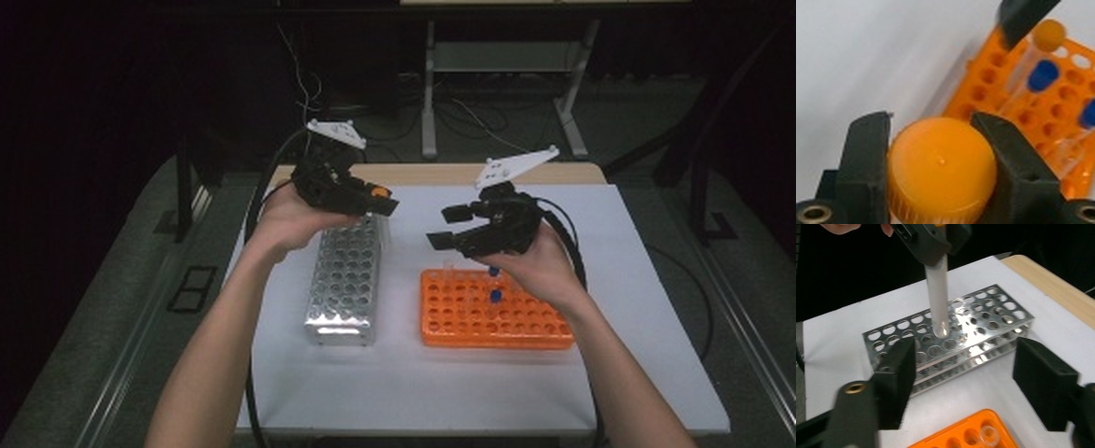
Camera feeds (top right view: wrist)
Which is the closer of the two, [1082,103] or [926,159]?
[926,159]

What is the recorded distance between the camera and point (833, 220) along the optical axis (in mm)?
68

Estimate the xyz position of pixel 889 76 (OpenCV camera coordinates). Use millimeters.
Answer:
(-56, -35, 409)

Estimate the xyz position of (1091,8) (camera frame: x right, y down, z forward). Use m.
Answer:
(0.171, -0.122, 0.523)

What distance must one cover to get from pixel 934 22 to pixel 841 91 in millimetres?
137

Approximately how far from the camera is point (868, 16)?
0.446 metres

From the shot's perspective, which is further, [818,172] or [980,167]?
[818,172]

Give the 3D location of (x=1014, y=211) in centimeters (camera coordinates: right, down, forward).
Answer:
(1.2, 1.8, 7.7)

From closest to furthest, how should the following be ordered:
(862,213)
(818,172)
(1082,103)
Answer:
(862,213)
(818,172)
(1082,103)

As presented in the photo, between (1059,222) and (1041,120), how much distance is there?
28.9cm

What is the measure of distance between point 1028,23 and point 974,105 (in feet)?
0.569

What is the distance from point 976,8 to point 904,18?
8.5cm

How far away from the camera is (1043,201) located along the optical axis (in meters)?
0.078

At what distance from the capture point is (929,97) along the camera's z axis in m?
0.406

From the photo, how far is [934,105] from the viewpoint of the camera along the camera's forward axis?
40.2cm

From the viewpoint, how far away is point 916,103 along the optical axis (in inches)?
15.70

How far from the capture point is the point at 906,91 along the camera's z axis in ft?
1.325

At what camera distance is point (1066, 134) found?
355 mm

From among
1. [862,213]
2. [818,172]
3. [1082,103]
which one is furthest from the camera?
[1082,103]

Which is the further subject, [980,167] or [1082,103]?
[1082,103]

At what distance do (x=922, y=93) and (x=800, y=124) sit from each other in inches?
4.67

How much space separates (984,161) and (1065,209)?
1.8 cm

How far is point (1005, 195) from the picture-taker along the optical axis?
0.259ft
